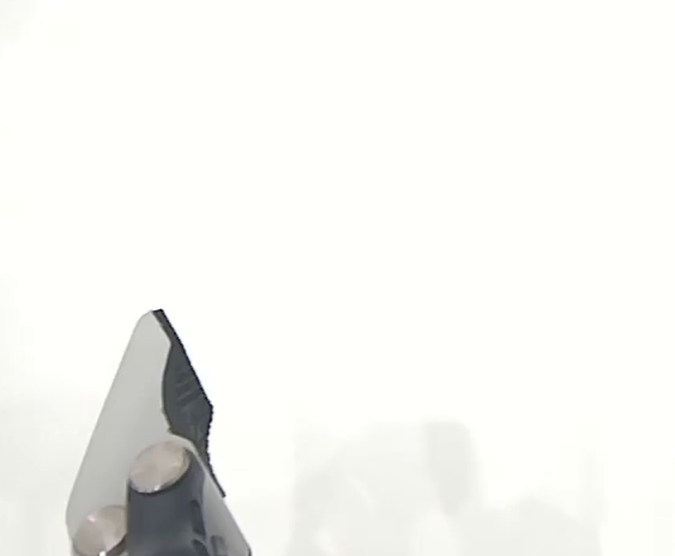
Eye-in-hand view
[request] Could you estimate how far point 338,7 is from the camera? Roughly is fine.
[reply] 14 inches
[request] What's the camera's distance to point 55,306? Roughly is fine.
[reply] 11 inches
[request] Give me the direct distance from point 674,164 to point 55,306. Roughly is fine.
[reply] 12 inches
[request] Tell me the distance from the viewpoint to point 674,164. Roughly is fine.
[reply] 11 inches
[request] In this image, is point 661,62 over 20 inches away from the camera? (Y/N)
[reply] N
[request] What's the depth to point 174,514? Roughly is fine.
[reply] 3 inches
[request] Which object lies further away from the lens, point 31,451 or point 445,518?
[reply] point 31,451
